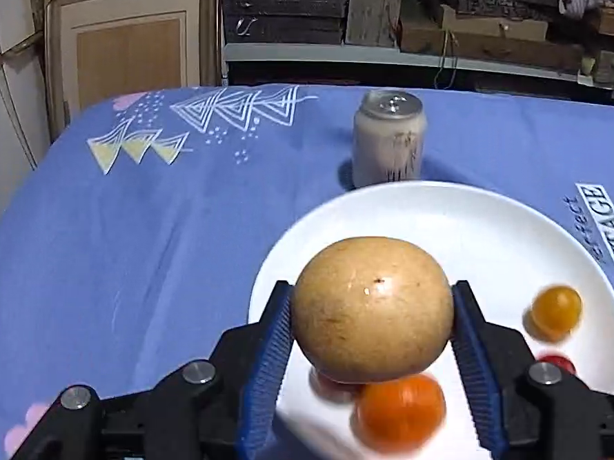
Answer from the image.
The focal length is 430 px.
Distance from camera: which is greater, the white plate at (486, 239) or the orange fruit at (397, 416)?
That's the white plate.
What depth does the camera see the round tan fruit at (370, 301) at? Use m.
Roughly 0.100 m.
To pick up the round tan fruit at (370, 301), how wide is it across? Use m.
Somewhere near 0.043 m.
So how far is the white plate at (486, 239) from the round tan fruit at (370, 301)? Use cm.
Best guess: 26.4 cm.
